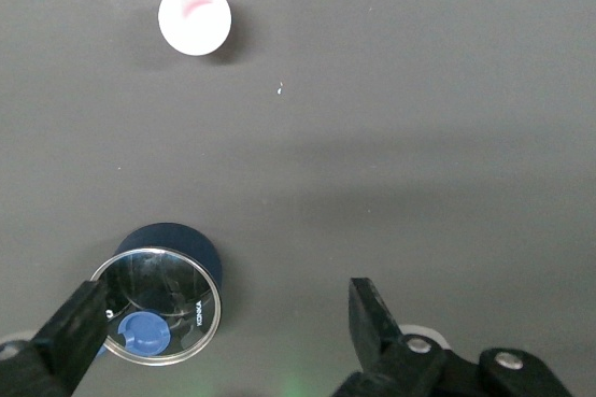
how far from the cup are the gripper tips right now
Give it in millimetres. 382 mm from the fingertips.
